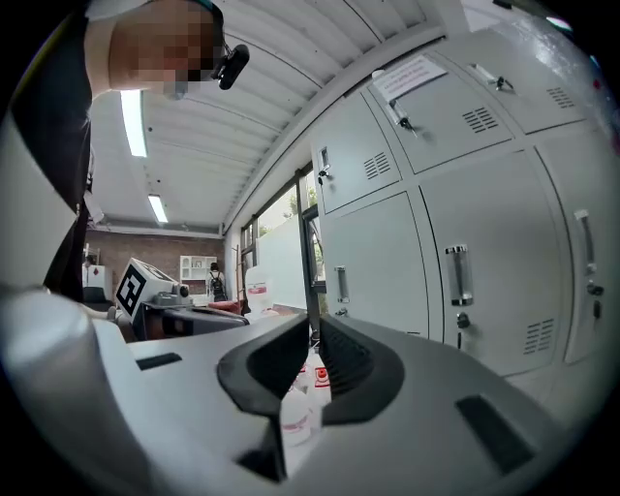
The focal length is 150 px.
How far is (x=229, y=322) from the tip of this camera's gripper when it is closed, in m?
0.101

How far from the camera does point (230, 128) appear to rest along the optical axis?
133.2 centimetres

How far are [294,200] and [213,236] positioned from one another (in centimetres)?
290.1

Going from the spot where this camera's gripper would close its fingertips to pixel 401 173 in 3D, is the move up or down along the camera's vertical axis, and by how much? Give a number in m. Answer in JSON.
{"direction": "up", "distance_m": 0.220}

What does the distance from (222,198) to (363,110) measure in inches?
125.38

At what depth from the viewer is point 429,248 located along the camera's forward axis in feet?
0.824

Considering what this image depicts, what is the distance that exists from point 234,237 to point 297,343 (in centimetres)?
407.0

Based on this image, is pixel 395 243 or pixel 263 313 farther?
pixel 263 313

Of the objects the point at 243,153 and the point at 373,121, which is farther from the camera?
the point at 243,153

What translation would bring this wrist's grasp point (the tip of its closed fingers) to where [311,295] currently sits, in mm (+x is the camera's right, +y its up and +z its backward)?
(-12, -508, -1407)

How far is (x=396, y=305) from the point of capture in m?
0.291

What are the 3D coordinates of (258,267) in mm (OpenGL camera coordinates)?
(-565, -249, -1438)

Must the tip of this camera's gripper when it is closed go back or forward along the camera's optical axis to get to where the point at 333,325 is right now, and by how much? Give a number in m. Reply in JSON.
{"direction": "back", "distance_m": 0.022}

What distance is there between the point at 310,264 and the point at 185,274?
12.337 ft

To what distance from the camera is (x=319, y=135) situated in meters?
0.533

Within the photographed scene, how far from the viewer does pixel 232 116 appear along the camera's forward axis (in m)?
1.192

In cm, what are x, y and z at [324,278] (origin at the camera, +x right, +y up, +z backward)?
(11.7, -37.8, -155.4)

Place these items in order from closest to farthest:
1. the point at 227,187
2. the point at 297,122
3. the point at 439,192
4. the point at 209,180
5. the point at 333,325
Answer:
the point at 333,325, the point at 439,192, the point at 297,122, the point at 209,180, the point at 227,187

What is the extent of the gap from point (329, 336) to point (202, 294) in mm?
4554

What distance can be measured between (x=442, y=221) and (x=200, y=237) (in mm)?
4707

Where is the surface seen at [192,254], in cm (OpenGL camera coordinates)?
(-328.5, -29.1, -330.9)

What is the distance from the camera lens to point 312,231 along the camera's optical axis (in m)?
1.677

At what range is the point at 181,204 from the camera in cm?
254.0

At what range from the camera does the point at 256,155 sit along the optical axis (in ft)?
6.099

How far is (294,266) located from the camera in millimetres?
1948

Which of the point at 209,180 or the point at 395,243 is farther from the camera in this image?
the point at 209,180

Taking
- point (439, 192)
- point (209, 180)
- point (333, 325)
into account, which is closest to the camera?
point (333, 325)
